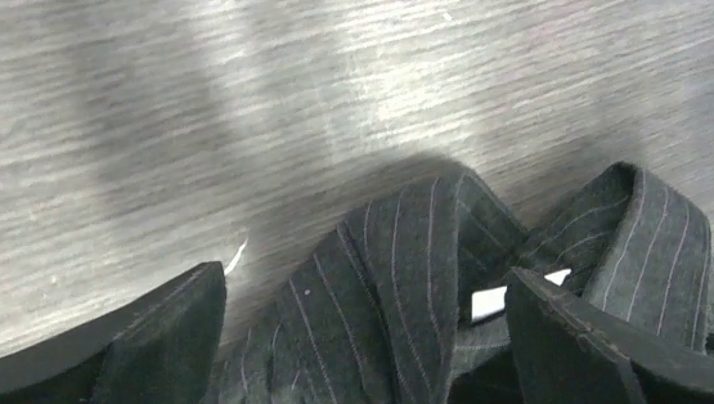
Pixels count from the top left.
I want to know how far the spot at pixel (143, 256) is from the camera. Report lengths in cm.

Around 17.3 cm.

The spot at pixel (529, 376) — depth, in cm?

Around 12.4 cm.

Depth estimate for the spot at pixel (129, 153), please. Report lengths in cm.

Around 16.2 cm.

What's the z-distance of the spot at pixel (94, 175) from the camera, in cm?

Around 16.1 cm.

From this vantage point, how far off is the spot at pixel (100, 68), in cm?

Around 15.3 cm.

